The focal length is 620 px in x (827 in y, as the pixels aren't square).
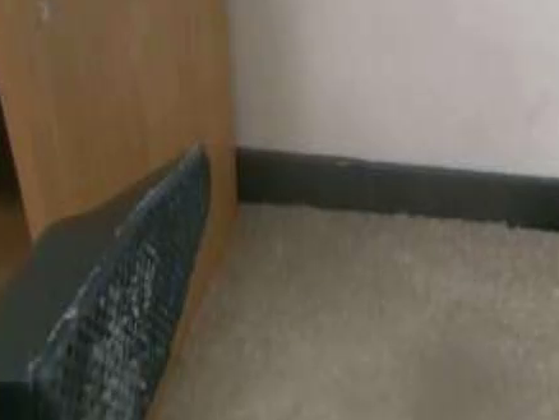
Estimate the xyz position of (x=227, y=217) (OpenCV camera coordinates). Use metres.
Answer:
(-0.054, 0.005, 0.721)

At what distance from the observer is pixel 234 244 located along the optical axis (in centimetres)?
71.6

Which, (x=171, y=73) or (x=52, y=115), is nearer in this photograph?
(x=52, y=115)

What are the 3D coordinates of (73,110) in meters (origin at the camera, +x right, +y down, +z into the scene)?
(-0.126, -0.048, 0.423)

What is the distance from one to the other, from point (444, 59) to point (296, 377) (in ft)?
0.944

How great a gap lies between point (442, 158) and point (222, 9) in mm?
269

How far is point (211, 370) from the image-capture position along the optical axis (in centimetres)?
60.1

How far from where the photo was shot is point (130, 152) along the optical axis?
0.498 meters

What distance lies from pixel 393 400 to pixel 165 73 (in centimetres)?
29.0

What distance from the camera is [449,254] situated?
0.672m

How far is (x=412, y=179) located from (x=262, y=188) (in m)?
0.177

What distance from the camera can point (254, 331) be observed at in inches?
24.64

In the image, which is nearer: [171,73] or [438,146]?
[171,73]

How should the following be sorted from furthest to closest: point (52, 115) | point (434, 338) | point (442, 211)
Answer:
point (442, 211), point (434, 338), point (52, 115)

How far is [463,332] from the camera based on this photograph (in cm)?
59.5

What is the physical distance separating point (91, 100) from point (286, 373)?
25.8cm

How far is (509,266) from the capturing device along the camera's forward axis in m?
0.650

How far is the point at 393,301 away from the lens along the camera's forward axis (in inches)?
24.95

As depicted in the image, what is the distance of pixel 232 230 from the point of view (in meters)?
0.733

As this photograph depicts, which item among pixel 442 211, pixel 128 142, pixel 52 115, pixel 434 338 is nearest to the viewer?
pixel 52 115

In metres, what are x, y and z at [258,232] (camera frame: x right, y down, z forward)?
(-0.020, 0.019, 0.724)

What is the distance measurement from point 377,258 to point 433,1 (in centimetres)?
21.6

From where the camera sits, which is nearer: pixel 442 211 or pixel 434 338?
pixel 434 338
